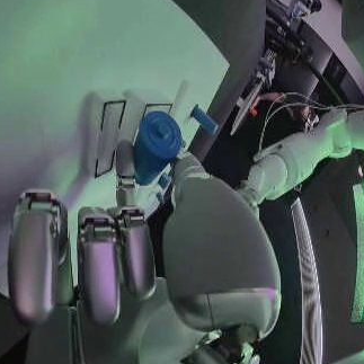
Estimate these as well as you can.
(1) How far away does the point at x=114, y=151 sit from the point where this was shot?
1. 22.2 cm
2. 11.5 cm
Solution: 2.
(2) How far is the point at x=114, y=151 located from the point at x=79, y=95?
1. 2.4 cm
2. 1.2 cm
3. 4.9 cm
4. 0.6 cm
Solution: 3.
(3) Camera-wise, the point at x=153, y=77 or the point at x=21, y=176, which is closer?
1. the point at x=153, y=77
2. the point at x=21, y=176
Solution: 2.
